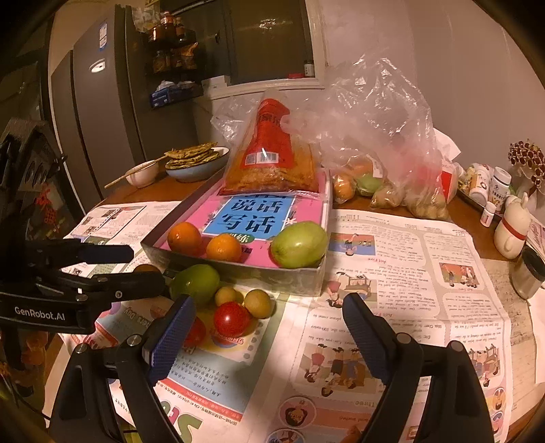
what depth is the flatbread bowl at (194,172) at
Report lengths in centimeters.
Around 46.1 cm.
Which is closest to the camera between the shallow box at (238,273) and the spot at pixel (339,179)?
The shallow box at (238,273) is in front.
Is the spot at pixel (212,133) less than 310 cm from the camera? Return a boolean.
True
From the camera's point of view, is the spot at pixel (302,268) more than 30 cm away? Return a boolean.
False
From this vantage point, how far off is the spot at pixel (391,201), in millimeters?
About 300 mm from the camera.
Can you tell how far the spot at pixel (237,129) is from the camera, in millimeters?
I'd estimate 492 mm.
